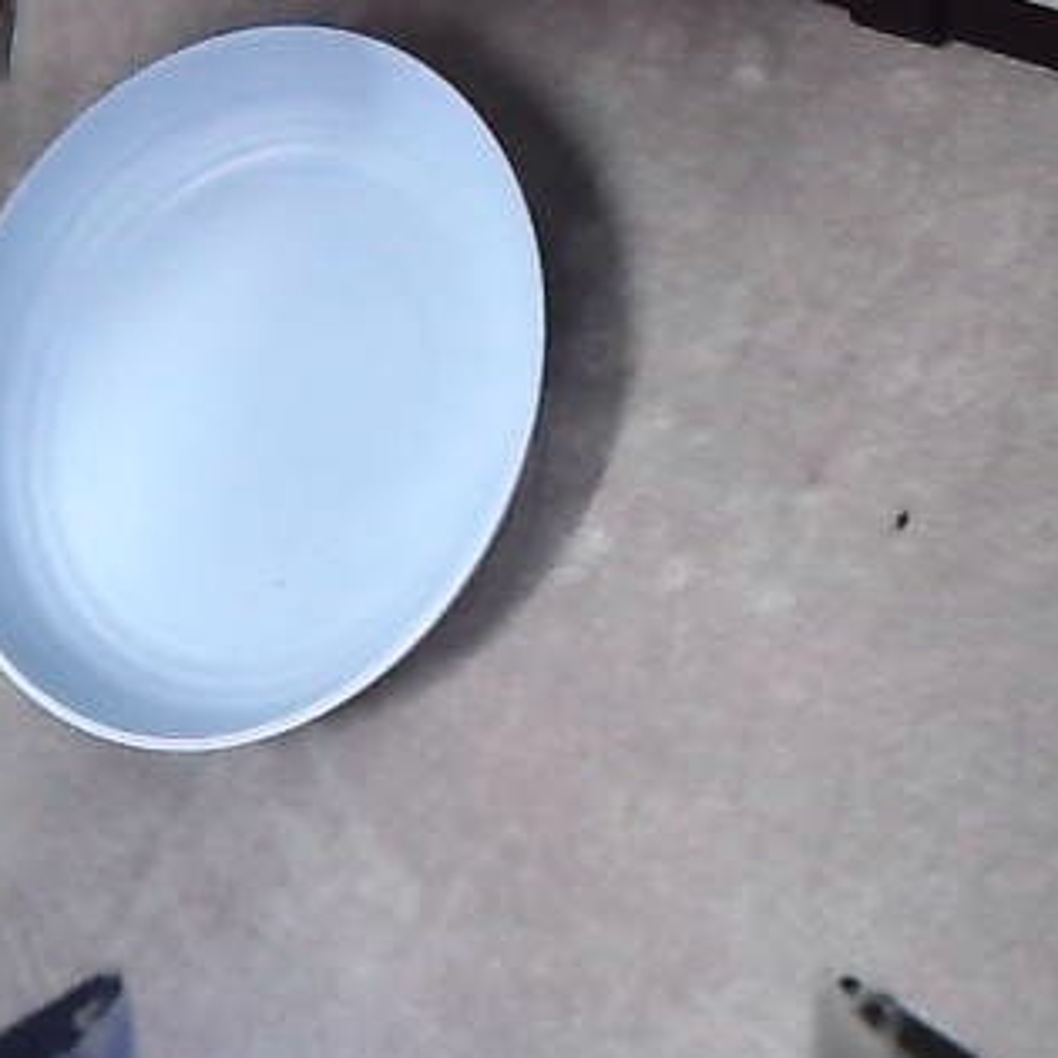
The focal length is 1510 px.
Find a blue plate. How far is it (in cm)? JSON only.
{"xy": [240, 377], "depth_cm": 43.4}
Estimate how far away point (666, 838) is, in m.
0.364
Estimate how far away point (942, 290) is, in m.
0.351
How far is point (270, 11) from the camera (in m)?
0.452
